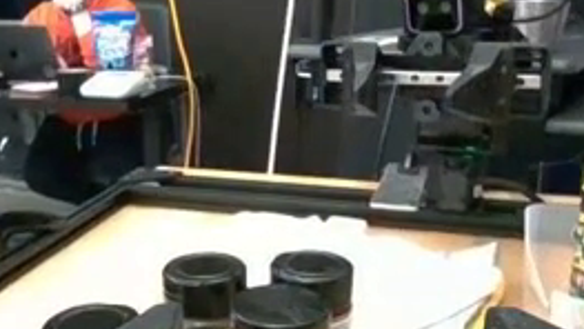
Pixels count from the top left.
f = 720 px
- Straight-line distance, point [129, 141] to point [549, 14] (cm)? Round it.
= 184
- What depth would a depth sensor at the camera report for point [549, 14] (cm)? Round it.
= 111
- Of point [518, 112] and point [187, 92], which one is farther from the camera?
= point [187, 92]
